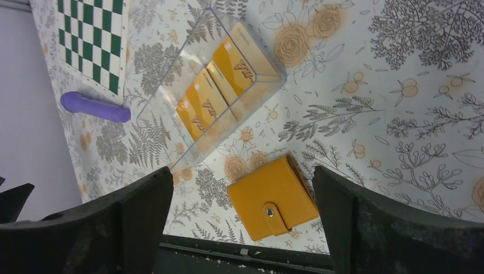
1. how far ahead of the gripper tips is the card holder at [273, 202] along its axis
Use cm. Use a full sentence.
Moving straight along its axis, the tool tip reaches the level of the card holder at [273, 202] after 4.7 cm.
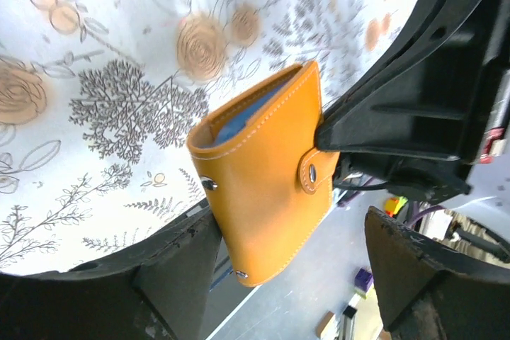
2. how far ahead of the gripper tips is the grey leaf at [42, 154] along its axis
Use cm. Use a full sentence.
Moving straight along its axis, the tool tip reaches the level of the grey leaf at [42, 154] after 2.2 cm.
